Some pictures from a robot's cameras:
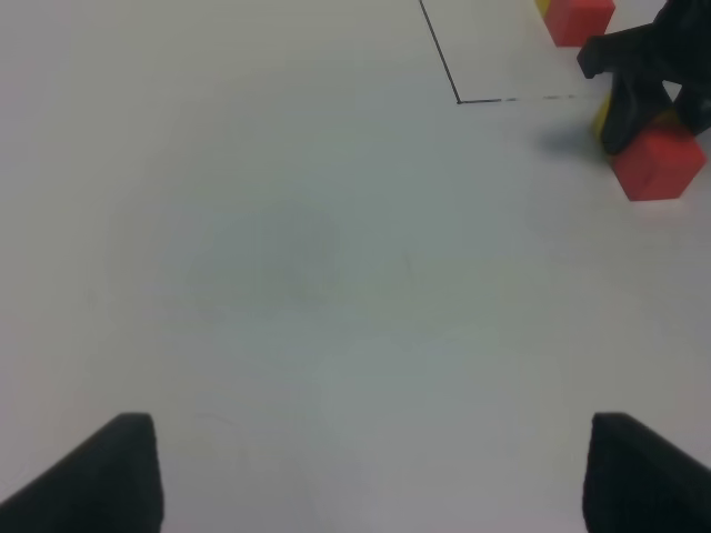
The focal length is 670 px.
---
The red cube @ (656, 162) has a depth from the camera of 46 cm.
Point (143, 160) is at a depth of 47 cm.
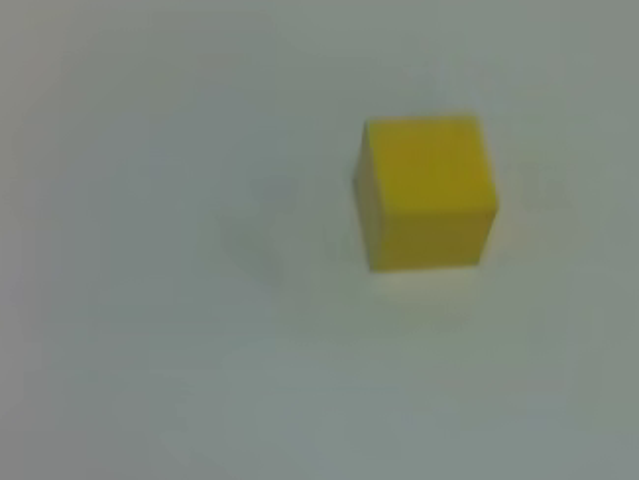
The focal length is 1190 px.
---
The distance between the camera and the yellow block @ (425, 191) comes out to 39 cm.
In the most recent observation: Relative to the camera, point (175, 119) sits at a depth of 45 cm.
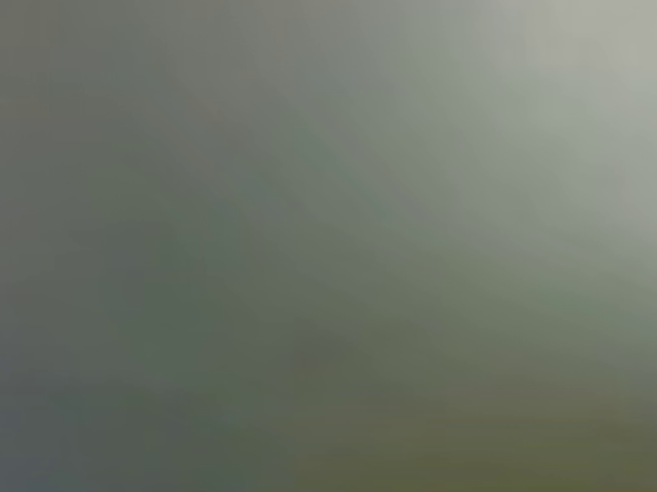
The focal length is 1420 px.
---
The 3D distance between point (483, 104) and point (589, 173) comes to 1 cm.
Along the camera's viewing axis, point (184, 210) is 12 cm out.
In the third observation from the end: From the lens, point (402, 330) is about 40 cm away.
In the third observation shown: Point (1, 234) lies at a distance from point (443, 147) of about 4 cm.
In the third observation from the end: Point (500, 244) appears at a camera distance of 45 cm.
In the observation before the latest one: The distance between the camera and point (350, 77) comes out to 47 cm.
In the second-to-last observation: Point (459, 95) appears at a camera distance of 47 cm.
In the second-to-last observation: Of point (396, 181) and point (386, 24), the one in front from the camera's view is point (396, 181).
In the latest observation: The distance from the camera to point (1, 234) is 12 cm.
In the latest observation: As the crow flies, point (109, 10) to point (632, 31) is 4 cm.
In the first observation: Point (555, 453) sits 36 cm from the camera.
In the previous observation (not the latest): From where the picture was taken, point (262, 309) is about 40 cm away.
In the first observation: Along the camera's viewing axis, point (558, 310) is 42 cm out.
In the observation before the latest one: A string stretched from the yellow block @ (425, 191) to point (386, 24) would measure 13 cm.
